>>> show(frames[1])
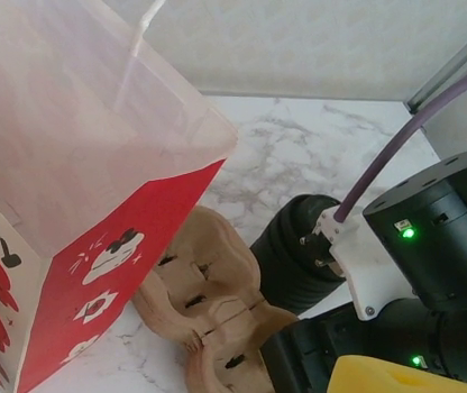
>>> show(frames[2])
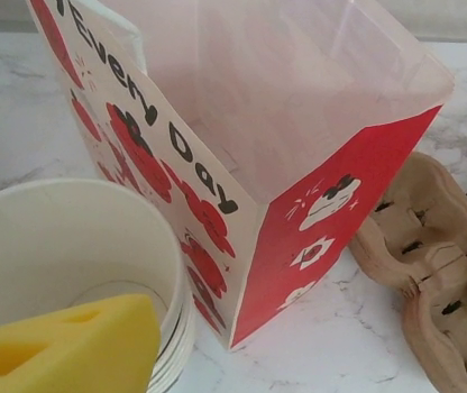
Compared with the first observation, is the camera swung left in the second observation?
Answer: Yes.
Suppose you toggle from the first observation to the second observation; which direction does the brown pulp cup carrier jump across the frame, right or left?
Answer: Right.
